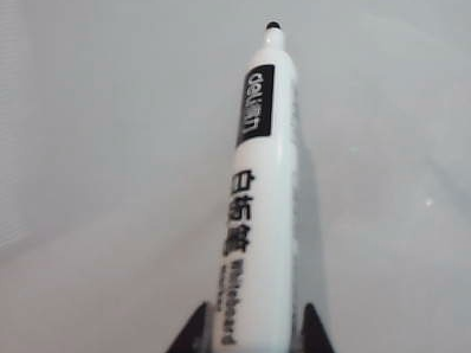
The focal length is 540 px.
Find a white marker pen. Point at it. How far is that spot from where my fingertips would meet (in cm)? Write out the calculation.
Where the fingertips would meet: pixel (258, 315), depth: about 9.6 cm
White marker pen: pixel (253, 190), depth: about 11.1 cm
Forward = object depth - fingertip depth = 11.1 - 9.6 = 1.5 cm
Right of the fingertips: about -0.2 cm
Down from the fingertips: about -2.0 cm
Straight-line distance = sqrt(forward^2 + right^2 + down^2) = sqrt(1.5^2 + (-0.2)^2 + (-2.0)^2) = 2.5 cm
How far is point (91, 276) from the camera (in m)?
0.298
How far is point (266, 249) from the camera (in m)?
0.101
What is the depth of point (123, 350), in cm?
30.0
